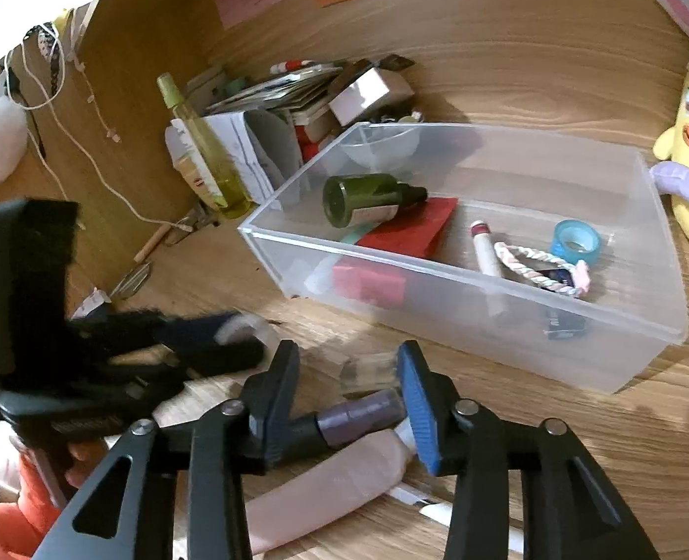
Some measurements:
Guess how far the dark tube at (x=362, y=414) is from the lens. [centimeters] 14.8
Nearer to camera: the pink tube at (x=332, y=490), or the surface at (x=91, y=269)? pink tube at (x=332, y=490)
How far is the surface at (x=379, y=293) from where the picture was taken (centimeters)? 17.1
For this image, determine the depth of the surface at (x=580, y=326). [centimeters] 9.6
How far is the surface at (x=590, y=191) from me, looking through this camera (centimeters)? 17.9
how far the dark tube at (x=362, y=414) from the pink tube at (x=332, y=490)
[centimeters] 4.4
